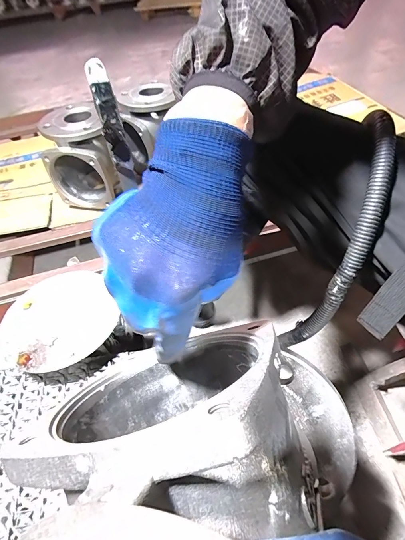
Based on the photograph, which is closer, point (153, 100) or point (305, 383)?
point (305, 383)

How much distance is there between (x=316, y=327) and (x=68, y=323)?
13.09 inches

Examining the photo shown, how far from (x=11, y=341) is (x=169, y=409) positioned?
271 mm

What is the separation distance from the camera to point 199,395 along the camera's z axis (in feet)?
0.87

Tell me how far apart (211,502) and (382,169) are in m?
0.32

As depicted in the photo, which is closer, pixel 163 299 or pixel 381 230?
pixel 163 299

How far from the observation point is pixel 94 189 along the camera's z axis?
81.6cm

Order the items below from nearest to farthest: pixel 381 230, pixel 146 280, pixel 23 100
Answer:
pixel 146 280
pixel 381 230
pixel 23 100

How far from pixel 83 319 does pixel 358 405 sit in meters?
0.49

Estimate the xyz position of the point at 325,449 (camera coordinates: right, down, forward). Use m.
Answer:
(0.103, 0.151, 0.257)

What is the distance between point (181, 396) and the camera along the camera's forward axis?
26.9 centimetres

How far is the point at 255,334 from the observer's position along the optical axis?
223mm

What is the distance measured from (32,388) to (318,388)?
363mm

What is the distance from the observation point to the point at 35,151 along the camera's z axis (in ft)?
3.28

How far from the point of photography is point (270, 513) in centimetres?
14.1

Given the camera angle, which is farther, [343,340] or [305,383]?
[343,340]

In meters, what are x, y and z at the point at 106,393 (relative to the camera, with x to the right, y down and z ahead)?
(-0.076, 0.098, 0.242)

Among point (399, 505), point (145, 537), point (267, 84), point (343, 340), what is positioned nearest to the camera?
point (145, 537)

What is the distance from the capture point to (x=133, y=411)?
254 mm

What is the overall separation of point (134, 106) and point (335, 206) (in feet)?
2.01

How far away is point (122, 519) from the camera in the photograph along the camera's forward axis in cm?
10.5

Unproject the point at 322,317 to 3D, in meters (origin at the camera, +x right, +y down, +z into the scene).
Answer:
(0.146, 0.058, 0.374)

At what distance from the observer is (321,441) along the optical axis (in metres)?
0.26
